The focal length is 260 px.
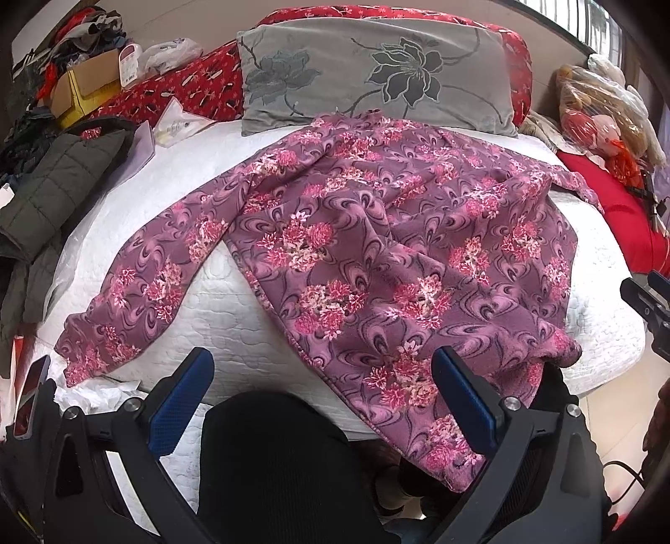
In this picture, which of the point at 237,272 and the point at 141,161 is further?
the point at 141,161

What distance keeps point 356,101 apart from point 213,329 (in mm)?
462

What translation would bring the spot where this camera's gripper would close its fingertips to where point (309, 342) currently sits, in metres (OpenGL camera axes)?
(-0.012, -0.017, -0.070)

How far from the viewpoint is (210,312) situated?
0.22 metres

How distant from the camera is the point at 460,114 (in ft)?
1.38

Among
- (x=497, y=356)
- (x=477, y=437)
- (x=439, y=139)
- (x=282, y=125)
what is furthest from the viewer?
(x=282, y=125)

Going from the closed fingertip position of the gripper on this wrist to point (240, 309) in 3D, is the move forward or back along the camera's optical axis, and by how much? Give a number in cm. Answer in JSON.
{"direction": "forward", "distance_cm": 9.3}

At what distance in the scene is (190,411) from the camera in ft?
0.26

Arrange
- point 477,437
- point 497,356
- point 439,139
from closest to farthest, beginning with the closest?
point 477,437 → point 497,356 → point 439,139

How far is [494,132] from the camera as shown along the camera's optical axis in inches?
16.98

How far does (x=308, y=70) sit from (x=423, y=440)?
0.58m

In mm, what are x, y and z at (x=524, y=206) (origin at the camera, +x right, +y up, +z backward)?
(228, 80, -222)

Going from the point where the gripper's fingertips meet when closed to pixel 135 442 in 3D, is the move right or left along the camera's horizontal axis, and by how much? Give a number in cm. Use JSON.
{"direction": "left", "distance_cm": 5.0}

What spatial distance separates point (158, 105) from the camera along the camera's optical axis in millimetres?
493

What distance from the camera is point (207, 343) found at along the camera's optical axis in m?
0.22

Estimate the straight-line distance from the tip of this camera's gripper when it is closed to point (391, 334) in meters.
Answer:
0.07

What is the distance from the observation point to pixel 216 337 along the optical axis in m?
0.22

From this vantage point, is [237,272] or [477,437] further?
[237,272]

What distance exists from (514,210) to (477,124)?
1.192 ft

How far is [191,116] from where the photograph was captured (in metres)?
0.49

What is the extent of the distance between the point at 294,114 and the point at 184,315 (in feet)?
1.35

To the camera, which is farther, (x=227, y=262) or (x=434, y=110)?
(x=434, y=110)

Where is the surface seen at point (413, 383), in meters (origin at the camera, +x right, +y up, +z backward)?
(0.067, -0.080, -0.175)

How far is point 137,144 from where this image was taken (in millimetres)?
445

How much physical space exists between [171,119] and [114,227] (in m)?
0.37

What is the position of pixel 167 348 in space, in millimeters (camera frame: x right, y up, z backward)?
(-155, -70, -213)
